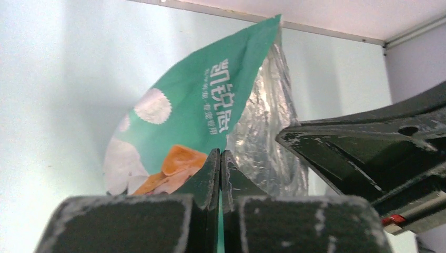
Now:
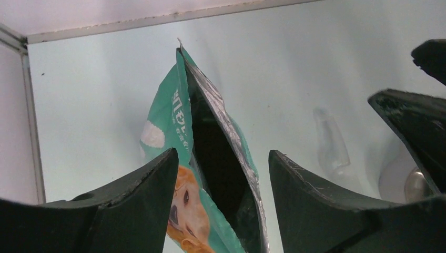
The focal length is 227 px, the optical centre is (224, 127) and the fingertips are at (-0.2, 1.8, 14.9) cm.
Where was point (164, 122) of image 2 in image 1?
[180, 95]
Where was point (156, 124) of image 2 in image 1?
[167, 94]
